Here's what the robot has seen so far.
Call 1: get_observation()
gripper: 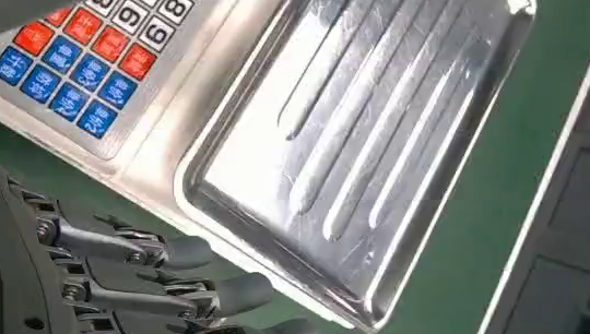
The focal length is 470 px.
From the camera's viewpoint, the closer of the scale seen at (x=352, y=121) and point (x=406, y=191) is the scale seen at (x=352, y=121).
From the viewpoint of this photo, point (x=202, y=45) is 227mm away.
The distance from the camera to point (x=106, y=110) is 208mm.
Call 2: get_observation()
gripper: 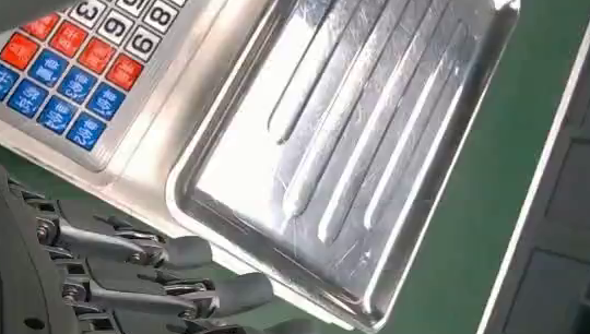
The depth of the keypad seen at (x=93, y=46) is 209mm.
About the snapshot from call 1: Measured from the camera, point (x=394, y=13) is 312mm away.
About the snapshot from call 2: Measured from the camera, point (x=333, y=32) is 284mm away.
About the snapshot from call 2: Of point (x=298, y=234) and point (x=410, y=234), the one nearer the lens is point (x=298, y=234).
